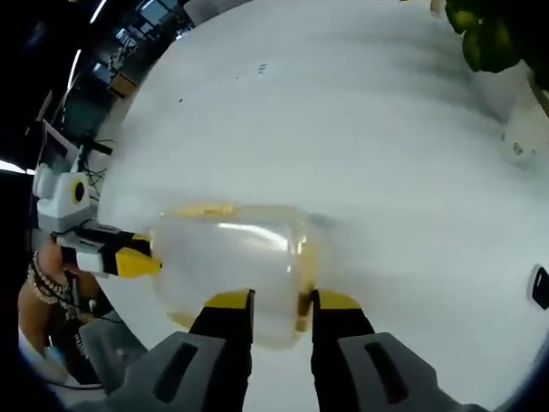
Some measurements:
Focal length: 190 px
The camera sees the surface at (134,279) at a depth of 0.316 m.
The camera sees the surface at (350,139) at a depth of 0.190 m.
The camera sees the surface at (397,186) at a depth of 0.162 m.
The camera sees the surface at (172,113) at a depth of 0.358 m.
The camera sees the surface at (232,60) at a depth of 0.314 m.
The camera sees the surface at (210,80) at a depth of 0.325 m.
